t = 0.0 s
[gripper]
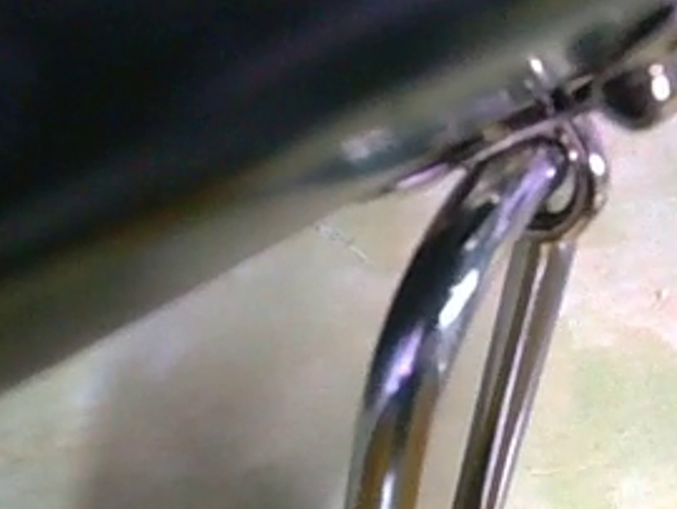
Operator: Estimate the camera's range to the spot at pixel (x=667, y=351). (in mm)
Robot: In this image, the depth of the spot at pixel (x=667, y=351) is roughly 135mm.
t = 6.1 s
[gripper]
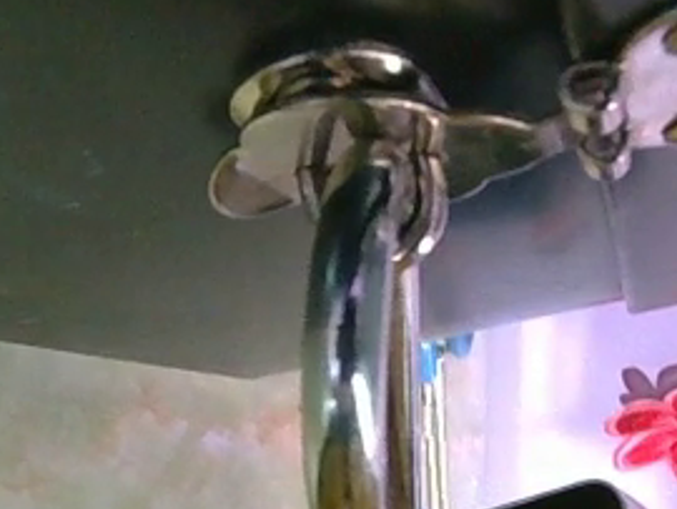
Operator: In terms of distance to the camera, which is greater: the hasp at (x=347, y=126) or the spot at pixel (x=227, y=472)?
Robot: For the hasp at (x=347, y=126) versus the spot at pixel (x=227, y=472), the deeper object is the spot at pixel (x=227, y=472).
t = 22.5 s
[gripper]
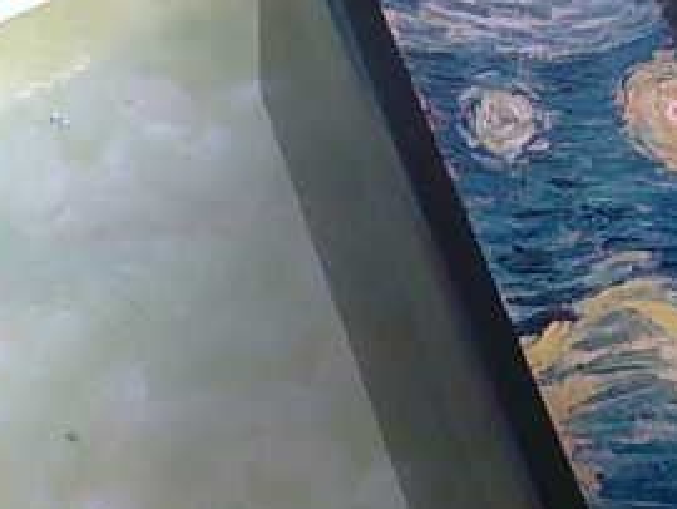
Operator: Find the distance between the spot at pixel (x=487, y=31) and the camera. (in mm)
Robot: Measured from the camera, the spot at pixel (x=487, y=31) is 120mm away.
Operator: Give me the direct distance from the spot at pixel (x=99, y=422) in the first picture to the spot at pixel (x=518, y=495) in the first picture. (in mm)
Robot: The vector from the spot at pixel (x=99, y=422) in the first picture to the spot at pixel (x=518, y=495) in the first picture has a length of 51mm.
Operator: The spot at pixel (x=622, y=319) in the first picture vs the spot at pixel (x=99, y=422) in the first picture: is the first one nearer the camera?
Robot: nope
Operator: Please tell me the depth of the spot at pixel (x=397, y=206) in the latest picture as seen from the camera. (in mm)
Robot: The range from the camera to the spot at pixel (x=397, y=206) in the latest picture is 113mm.
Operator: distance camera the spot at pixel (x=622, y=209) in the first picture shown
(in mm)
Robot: Judging by eye, the spot at pixel (x=622, y=209) in the first picture shown is 138mm from the camera.
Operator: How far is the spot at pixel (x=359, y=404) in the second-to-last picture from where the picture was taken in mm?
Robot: The spot at pixel (x=359, y=404) in the second-to-last picture has a depth from the camera of 65mm.
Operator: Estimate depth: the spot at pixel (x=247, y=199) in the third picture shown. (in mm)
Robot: The distance between the camera and the spot at pixel (x=247, y=199) in the third picture shown comes out to 203mm.
